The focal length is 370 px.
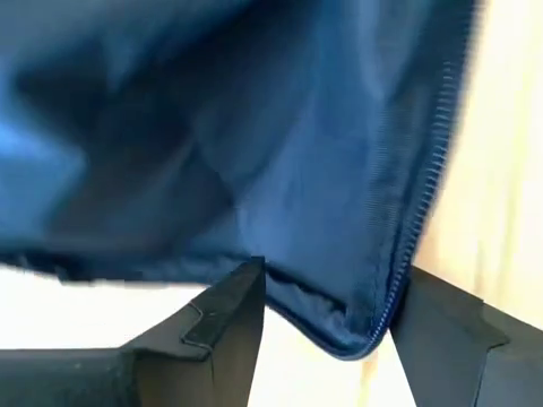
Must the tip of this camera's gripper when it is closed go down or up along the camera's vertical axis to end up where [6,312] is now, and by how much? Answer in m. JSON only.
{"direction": "down", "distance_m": 0.047}

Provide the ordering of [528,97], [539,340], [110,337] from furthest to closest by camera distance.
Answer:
[110,337]
[528,97]
[539,340]

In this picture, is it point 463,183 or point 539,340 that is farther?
point 463,183

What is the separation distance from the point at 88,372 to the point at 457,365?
0.192 feet

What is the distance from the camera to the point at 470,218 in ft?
0.536

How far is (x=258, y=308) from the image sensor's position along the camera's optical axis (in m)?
0.091

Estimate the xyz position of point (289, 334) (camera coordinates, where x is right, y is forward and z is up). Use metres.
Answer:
(0.009, 0.179, -0.064)

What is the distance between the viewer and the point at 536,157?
0.520ft

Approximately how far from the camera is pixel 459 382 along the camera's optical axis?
0.062 metres

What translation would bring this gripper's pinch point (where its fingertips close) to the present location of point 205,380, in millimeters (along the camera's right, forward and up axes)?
(-25, -58, -4)

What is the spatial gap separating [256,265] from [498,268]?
12.3cm

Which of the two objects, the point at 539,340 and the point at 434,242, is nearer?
the point at 539,340

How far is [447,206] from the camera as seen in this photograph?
0.167 metres

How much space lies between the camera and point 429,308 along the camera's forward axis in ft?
0.235

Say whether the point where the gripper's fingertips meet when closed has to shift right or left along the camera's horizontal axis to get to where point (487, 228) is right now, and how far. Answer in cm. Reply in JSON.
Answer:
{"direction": "right", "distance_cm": 8.2}

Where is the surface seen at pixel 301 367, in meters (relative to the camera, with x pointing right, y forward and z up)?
(0.015, 0.176, -0.080)

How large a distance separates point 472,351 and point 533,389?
1.3cm

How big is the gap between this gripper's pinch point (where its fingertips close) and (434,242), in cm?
8.4

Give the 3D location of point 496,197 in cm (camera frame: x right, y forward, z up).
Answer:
(10.3, 16.1, 0.3)

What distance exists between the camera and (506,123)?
16.4cm

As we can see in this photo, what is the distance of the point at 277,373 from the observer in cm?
17.9

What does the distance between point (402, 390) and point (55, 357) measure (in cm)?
16.6

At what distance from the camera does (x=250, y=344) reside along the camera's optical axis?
0.269ft

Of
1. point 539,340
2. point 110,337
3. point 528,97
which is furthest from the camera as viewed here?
point 110,337

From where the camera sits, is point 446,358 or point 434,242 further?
point 434,242

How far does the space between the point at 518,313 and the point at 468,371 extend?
119 millimetres

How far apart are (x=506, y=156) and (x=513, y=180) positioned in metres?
0.011
